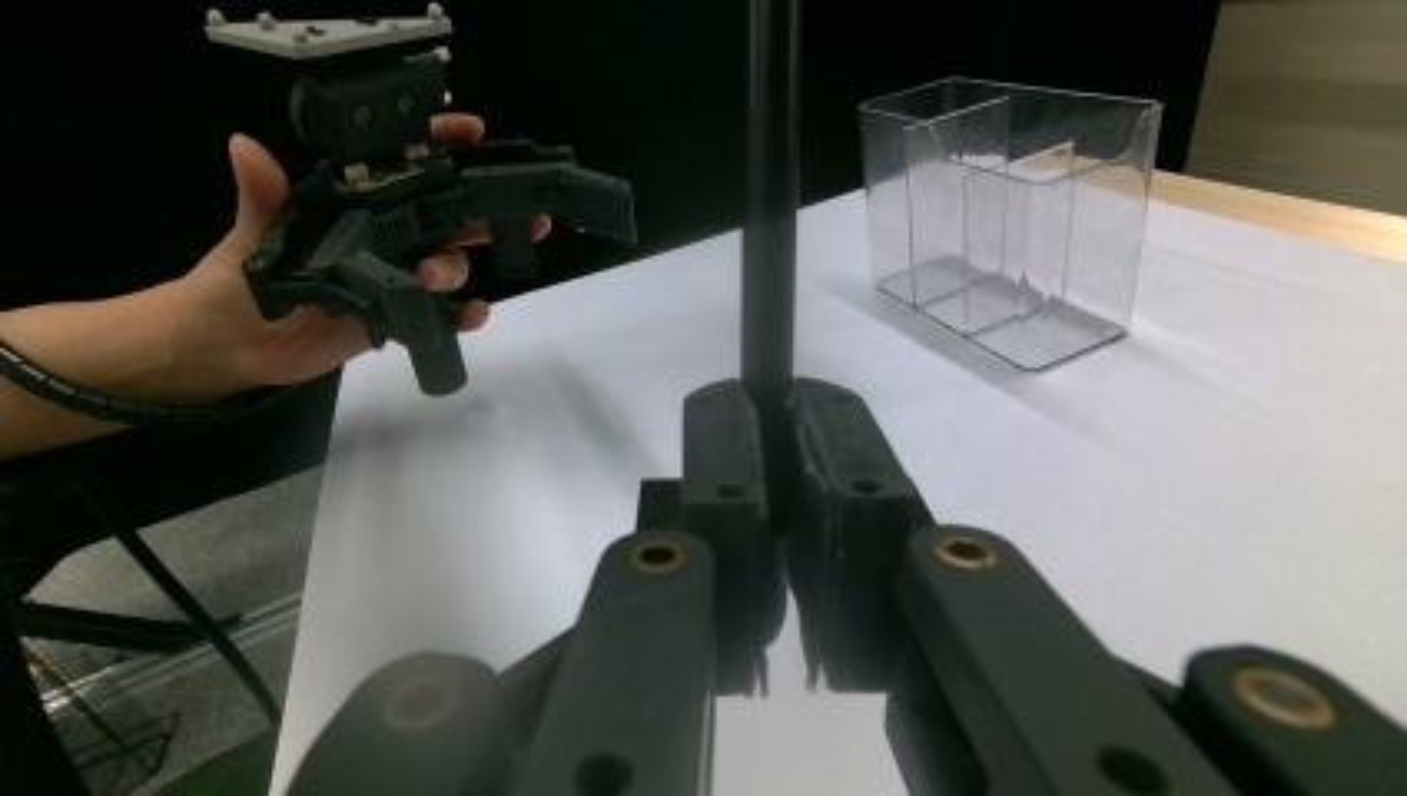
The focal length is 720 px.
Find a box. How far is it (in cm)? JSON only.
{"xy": [944, 140], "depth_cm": 32.0}
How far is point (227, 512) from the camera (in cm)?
168.1
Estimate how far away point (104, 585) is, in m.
1.539
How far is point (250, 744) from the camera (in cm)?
33.8
